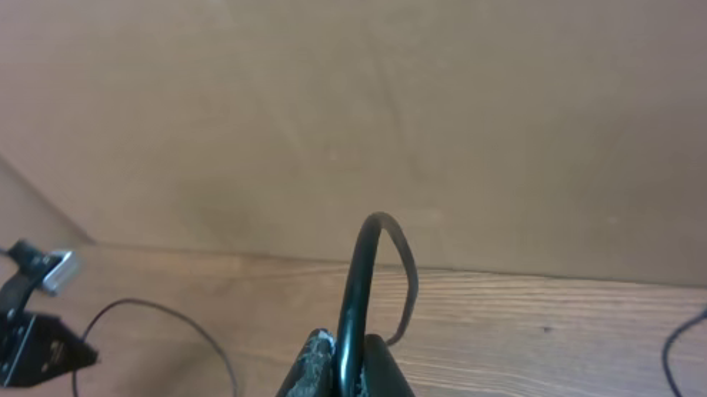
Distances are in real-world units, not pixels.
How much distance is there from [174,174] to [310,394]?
2.268 feet

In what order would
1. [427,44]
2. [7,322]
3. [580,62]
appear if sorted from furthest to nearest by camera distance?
[7,322] → [427,44] → [580,62]

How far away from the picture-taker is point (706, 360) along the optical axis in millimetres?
457

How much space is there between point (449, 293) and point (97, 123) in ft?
1.807

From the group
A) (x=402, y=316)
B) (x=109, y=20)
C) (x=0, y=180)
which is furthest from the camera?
(x=0, y=180)

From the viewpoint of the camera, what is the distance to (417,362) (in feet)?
1.879

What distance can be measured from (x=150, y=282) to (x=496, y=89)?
2.425 ft

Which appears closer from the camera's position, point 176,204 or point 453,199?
point 453,199

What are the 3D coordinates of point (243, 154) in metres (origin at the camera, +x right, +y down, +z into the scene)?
(-0.143, -0.057, 0.606)

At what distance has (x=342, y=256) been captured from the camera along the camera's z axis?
717 mm

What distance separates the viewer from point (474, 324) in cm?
57.7

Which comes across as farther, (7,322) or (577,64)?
(7,322)

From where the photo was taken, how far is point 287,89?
490 millimetres

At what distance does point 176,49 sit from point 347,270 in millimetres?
393

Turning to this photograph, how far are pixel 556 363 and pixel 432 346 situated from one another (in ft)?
0.471

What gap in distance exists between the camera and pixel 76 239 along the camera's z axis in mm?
1054

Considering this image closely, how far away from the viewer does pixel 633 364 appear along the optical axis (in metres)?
0.480

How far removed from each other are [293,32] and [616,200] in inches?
13.98

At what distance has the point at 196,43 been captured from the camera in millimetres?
483

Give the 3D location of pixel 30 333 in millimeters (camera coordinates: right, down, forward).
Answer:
(-298, 124, 430)

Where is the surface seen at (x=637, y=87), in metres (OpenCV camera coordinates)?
(0.226, -0.088, 0.362)

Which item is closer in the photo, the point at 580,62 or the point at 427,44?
the point at 580,62

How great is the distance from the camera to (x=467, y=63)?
0.395 m
